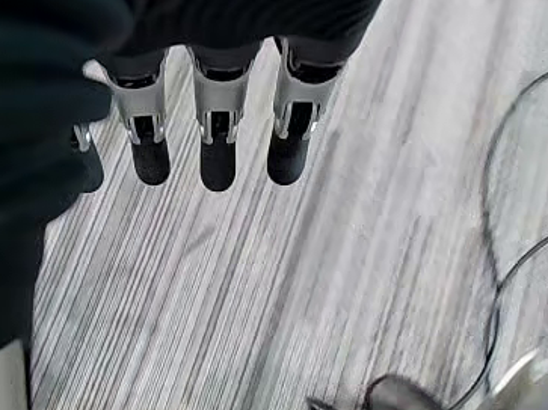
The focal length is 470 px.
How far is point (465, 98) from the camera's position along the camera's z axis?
0.635 metres

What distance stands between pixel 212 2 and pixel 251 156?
0.498 m

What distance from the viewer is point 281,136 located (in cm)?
17.3

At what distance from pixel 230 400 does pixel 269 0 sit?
0.468 metres

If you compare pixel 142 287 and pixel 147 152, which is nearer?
pixel 147 152

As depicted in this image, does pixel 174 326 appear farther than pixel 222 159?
Yes

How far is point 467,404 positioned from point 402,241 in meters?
0.188

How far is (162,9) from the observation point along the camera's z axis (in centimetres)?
7.8

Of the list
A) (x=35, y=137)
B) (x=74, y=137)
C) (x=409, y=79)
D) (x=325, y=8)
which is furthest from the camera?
(x=409, y=79)

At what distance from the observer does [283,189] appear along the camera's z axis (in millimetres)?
577

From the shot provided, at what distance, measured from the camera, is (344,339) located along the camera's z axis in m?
0.525

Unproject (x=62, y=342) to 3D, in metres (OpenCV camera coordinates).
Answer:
(-0.236, 0.153, 0.494)

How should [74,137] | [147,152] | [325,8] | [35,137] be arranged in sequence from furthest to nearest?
[147,152] → [74,137] → [325,8] → [35,137]

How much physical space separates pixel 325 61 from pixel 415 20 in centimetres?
58.6

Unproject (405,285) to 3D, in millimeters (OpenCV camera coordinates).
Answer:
(145, 92, 553)

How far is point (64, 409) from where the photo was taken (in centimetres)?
47.1

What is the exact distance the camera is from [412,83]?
2.087 ft

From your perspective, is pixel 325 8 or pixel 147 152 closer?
pixel 325 8

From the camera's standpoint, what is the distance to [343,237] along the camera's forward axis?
565 millimetres

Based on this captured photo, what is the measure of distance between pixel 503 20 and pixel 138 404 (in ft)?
2.068

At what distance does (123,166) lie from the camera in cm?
56.6

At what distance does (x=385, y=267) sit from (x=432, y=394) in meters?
0.145

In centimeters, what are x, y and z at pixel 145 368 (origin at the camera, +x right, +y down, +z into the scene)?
(-14.0, 17.9, 49.1)
